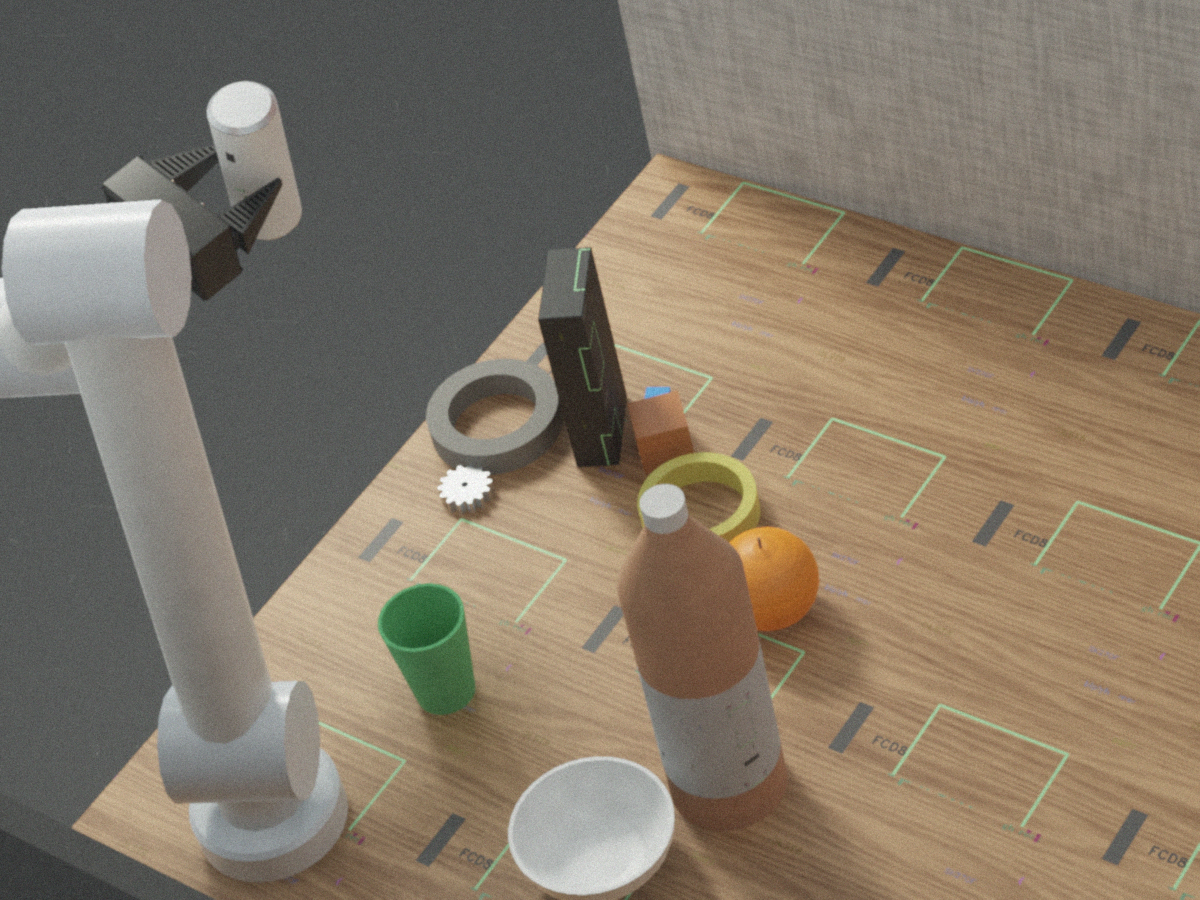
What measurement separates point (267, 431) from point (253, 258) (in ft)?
1.134

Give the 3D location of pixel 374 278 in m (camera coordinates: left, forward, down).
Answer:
(0.306, 3.821, -0.232)

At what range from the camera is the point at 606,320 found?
2.314 m

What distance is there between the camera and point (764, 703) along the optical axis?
78.58 inches

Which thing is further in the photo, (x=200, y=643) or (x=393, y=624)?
(x=393, y=624)

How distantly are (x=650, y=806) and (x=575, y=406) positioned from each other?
0.376 m

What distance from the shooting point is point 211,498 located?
1931 millimetres

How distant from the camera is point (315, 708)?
2.095m

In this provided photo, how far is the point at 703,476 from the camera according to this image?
2300 mm

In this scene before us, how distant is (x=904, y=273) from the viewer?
243.3 cm

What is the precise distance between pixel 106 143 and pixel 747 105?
1860 mm

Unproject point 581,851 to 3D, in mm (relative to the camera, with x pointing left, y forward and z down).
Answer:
(14, 2065, 294)

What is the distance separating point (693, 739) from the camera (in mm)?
1984

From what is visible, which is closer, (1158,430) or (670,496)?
(670,496)

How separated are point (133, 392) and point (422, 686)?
409mm

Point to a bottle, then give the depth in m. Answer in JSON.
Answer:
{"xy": [701, 667], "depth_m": 1.926}

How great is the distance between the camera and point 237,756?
202.5 cm

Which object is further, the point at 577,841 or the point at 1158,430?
the point at 1158,430

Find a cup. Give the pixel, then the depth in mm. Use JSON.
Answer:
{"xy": [430, 645], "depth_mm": 2113}
